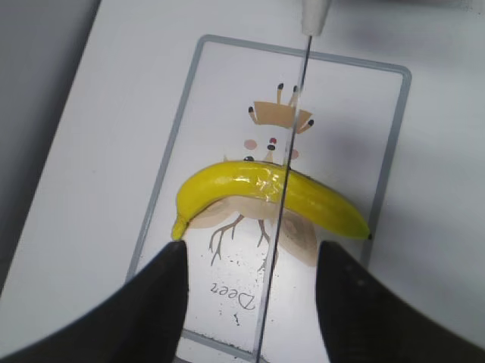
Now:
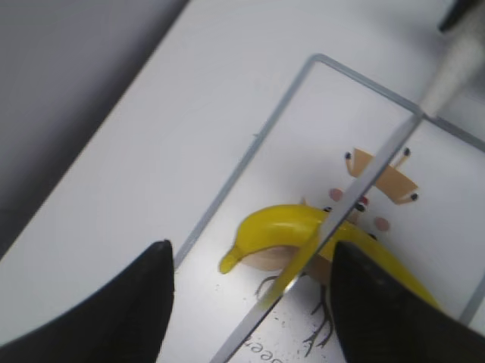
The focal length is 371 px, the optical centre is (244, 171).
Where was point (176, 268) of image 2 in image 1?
[140, 248]
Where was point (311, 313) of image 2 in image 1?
[257, 245]
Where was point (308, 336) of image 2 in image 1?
[260, 264]
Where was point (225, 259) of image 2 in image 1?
[174, 228]
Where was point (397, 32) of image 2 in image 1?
out of view
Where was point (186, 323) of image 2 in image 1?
hidden
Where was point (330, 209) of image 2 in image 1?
[249, 157]
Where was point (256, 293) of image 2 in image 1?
[210, 248]
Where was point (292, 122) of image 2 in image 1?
[197, 96]
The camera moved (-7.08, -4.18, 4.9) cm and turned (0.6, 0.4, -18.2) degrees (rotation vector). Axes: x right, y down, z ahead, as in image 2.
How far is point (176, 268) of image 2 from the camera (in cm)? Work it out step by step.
In image 1: (140, 248)
Lens distortion: small
Corrected for the turn = (140, 248) rotated by (-0.6, -0.4, 18.2) degrees = (118, 215)
Parallax in x = 118 - 176 = -58 px
Pixels from centre = 118 - 244 = -126 px
Depth = (focal length * move right - pixels from centre * move ahead) / parallax = (371 * (-7.08) - (-126) * 4.9) / (-58) = (-2626.68 - (-617.4)) / (-58) = -2009.28 / (-58) = 34.6 cm
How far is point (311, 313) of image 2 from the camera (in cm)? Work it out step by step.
In image 1: (257, 245)
Lens distortion: small
Corrected for the turn = (257, 245) rotated by (-0.6, -0.4, 18.2) degrees = (230, 249)
Parallax in x = 230 - 311 = -81 px
Pixels from centre = 230 - 244 = -14 px
Depth = (focal length * move right - pixels from centre * move ahead) / parallax = (371 * (-7.08) - (-14) * 4.9) / (-81) = (-2626.68 - (-68.6)) / (-81) = -2558.08 / (-81) = 31.6 cm
